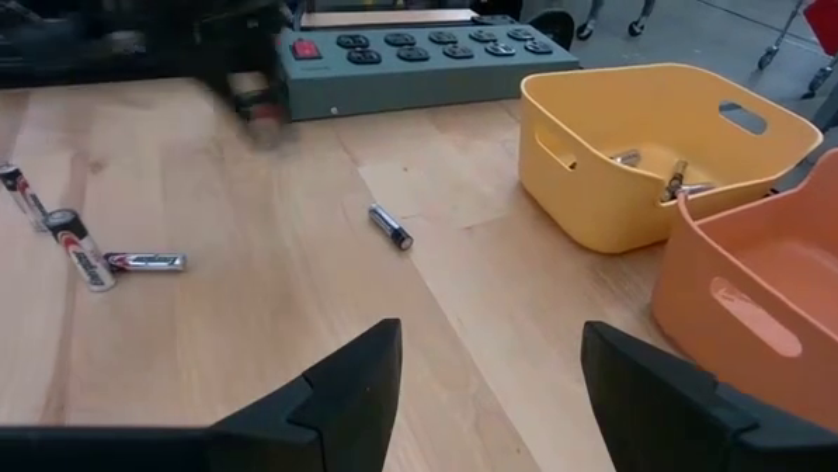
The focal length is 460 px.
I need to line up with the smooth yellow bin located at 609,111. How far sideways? right: 127 mm
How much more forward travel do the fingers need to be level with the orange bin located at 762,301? 82 mm
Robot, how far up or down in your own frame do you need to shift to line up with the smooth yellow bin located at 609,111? up: 33 mm
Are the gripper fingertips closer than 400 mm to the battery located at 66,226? yes
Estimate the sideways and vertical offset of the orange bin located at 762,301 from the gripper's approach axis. right: 125 mm, down: 33 mm
